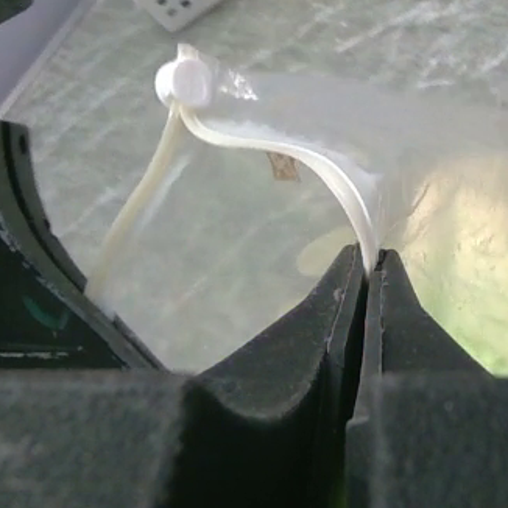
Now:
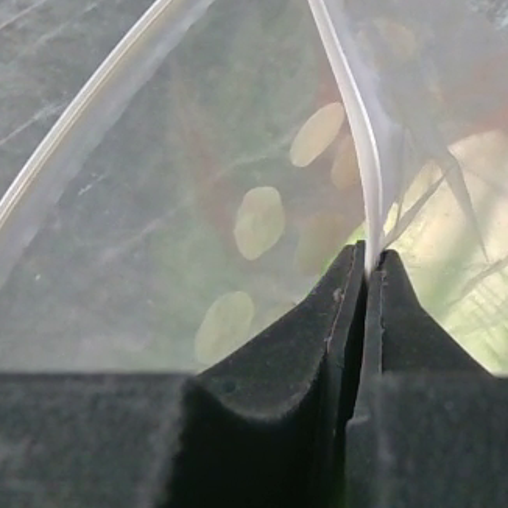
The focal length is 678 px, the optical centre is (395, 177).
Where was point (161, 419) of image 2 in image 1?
on the gripper
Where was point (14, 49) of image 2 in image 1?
[77, 146]
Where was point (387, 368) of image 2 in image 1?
on the gripper
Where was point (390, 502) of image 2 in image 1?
on the gripper
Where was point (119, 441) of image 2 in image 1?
on the gripper
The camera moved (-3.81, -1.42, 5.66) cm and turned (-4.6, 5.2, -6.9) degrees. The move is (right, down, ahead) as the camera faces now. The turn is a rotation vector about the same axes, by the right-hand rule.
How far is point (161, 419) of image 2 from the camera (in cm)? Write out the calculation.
Match in image 1: it moves with the camera, so can't triangulate
Depth by eye ≈ 3.3 cm
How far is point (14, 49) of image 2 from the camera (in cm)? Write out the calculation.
Match in image 1: (77, 146)
Lens distortion: small
Without the rotation = (77, 146) rotated by (4.6, -5.2, 6.9) degrees = (5, 44)
Parallax in x = 5 - 14 = -9 px, too small to triangulate
Depth by eye ≈ 51.4 cm
